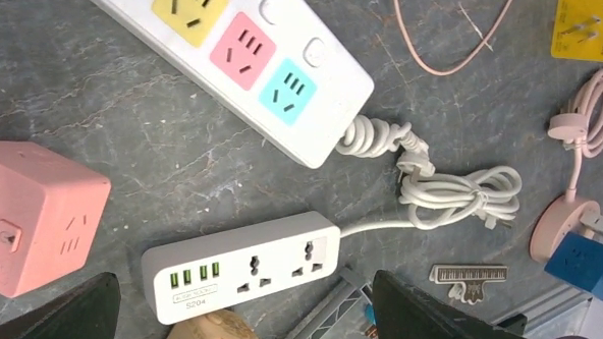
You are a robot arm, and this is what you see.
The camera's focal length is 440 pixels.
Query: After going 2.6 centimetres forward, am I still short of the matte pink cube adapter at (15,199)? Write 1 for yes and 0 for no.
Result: 1
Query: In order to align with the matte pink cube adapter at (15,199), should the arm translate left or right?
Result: Left.
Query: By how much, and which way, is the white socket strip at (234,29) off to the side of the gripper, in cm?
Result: 0.6 centimetres left.
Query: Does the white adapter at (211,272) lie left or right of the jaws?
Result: Left.
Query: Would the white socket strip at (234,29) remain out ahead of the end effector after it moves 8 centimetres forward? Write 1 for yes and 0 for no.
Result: 1
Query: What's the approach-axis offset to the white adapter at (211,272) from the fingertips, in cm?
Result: ~9.5 centimetres.
